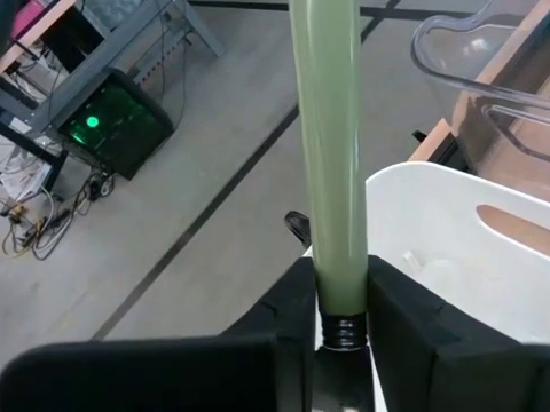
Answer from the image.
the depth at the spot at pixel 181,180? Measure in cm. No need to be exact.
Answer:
It's roughly 216 centimetres from the lens.
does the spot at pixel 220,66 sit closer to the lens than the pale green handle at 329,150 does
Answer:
no
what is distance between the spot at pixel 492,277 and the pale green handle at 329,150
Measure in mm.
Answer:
128 millimetres or so.
